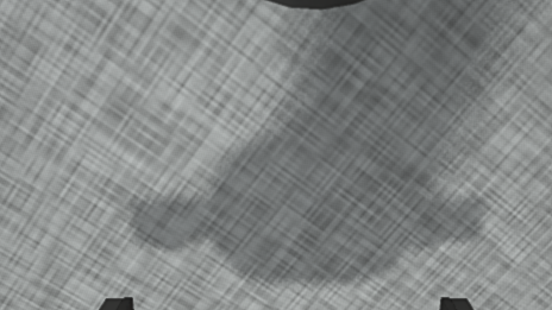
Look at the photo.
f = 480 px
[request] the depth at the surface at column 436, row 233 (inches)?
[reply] 6.6 in from the camera.
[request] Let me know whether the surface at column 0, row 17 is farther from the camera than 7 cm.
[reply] yes
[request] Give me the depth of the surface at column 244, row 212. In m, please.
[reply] It's 0.165 m away.
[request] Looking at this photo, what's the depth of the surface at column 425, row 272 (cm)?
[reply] The depth is 17.1 cm.
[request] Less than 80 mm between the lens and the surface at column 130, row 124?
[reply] no
